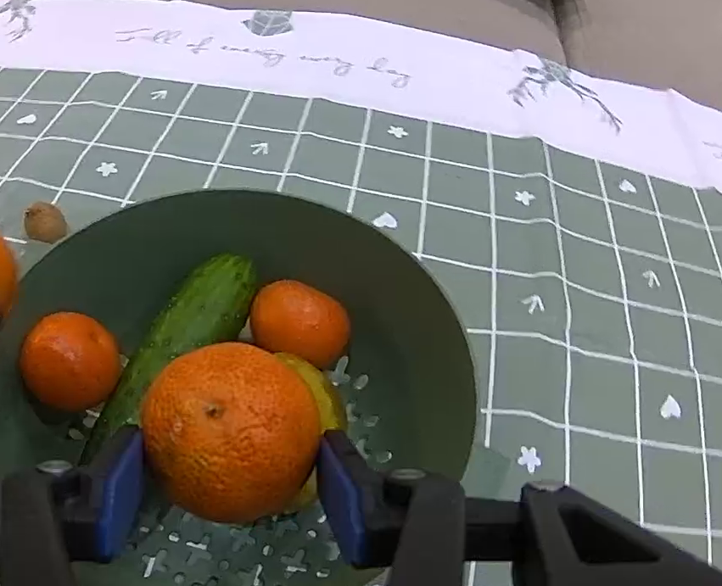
Give an estimate of the distance between the surface at <2, 169> and the bowl at <413, 273>.
About 310 mm
Give an estimate of the distance between the cucumber at <184, 328> and the surface at <2, 253>.
About 115 mm
Give an estimate of the distance between the surface at <691, 348> and the surface at <329, 211>.
About 256 mm
Give an estimate of the distance between the surface at <632, 51> and the surface at <84, 282>.
About 630 mm
